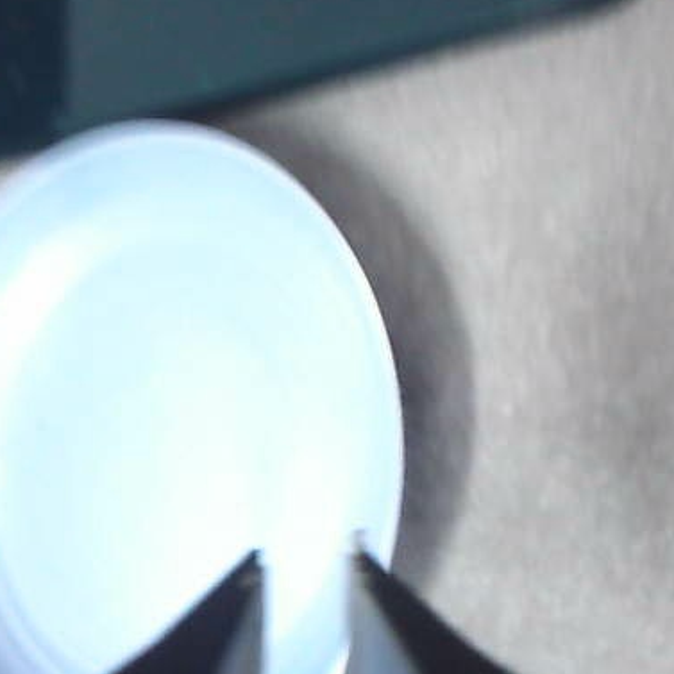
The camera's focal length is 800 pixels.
1. How far do I shift left or right to line up with the blue plate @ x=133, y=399 in cm?
left 5.9
2. Along the approach direction, how far is the blue plate past the fingertips in cm? Leave out the unit.
14.8
